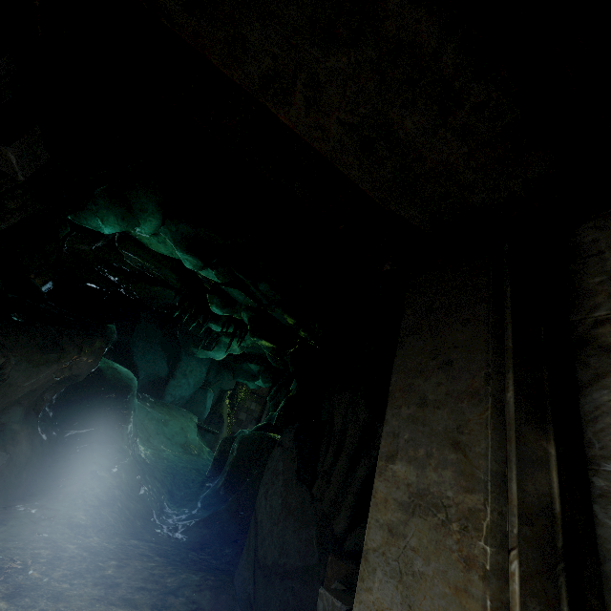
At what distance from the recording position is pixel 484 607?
31.9 inches

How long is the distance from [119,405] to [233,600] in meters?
8.82

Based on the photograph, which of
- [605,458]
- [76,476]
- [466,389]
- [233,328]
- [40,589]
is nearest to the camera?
[605,458]

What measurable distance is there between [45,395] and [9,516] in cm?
350

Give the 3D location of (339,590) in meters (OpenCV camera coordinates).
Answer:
(0.27, 2.24, 2.40)

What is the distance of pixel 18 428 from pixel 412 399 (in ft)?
32.3

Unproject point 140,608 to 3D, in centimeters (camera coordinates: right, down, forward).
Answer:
(-209, 384, 387)

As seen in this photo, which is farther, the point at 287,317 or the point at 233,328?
the point at 233,328

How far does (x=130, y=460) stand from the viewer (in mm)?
9688

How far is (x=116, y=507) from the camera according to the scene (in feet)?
25.0

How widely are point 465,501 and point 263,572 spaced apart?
4504 mm

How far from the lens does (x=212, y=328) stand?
63.6 feet

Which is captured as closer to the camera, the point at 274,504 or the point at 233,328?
the point at 274,504

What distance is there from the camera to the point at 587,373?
0.98 meters

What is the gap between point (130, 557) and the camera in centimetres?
543

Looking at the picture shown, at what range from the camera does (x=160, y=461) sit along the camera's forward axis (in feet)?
43.9

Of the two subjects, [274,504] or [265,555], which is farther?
[274,504]

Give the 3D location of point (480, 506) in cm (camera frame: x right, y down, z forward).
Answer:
(53, 61, 93)

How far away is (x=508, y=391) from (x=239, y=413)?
3713 cm

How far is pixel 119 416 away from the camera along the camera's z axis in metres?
10.8

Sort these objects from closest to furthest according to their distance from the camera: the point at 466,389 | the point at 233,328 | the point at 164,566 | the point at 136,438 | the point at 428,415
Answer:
the point at 466,389
the point at 428,415
the point at 164,566
the point at 136,438
the point at 233,328

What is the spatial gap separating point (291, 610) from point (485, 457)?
3.93 m

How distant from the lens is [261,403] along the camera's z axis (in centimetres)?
3684
